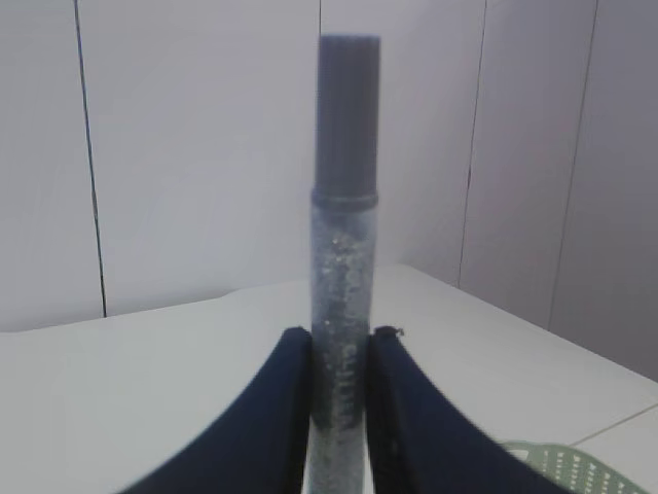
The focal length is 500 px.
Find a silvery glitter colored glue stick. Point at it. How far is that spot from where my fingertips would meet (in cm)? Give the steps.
Where the fingertips would meet: at (339, 363), depth: about 12.0 cm
Silvery glitter colored glue stick: at (344, 206), depth: about 9.6 cm
Forward = object depth - fingertip depth = 9.6 - 12.0 = -2.4 cm
Right of the fingertips: about 0.1 cm
Down from the fingertips: about -3.6 cm
Total distance = sqrt(forward^2 + right^2 + down^2) = sqrt((-2.4)^2 + 0.1^2 + (-3.6)^2) = 4.3 cm
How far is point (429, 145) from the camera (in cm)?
109.5
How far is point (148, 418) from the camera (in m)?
0.584
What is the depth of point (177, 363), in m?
0.701
